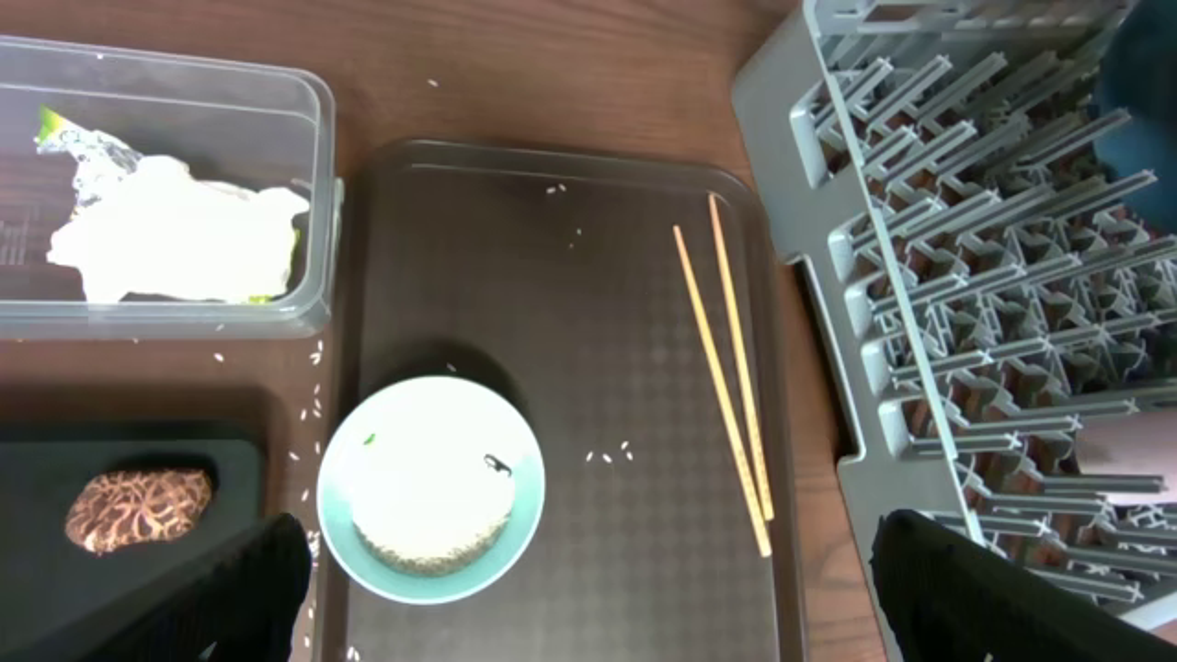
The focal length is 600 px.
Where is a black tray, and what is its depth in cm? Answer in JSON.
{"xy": [517, 276], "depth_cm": 40.5}
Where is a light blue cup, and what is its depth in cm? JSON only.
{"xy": [434, 410], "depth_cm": 35.5}
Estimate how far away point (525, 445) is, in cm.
34.7
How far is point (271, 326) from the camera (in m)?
0.335
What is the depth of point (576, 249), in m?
0.420
